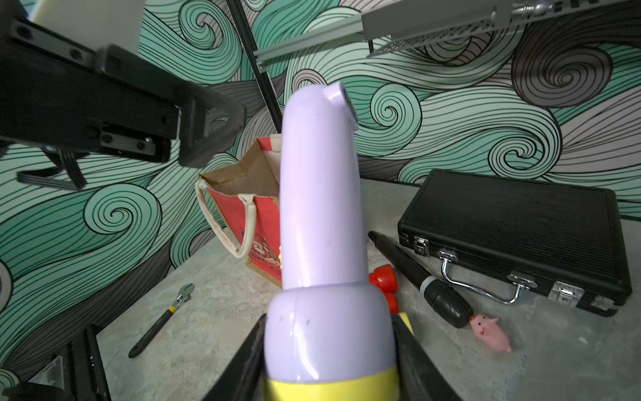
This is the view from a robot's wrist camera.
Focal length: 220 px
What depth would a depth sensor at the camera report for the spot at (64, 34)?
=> approximately 134 millimetres
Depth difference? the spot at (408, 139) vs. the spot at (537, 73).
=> approximately 209 millimetres
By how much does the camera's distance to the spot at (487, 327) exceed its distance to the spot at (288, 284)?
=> approximately 222 millimetres
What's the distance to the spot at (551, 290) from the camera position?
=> approximately 322 millimetres
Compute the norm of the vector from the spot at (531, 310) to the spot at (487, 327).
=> approximately 92 millimetres
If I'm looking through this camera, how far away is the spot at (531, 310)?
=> approximately 336 millimetres
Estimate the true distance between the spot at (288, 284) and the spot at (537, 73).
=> approximately 545 millimetres
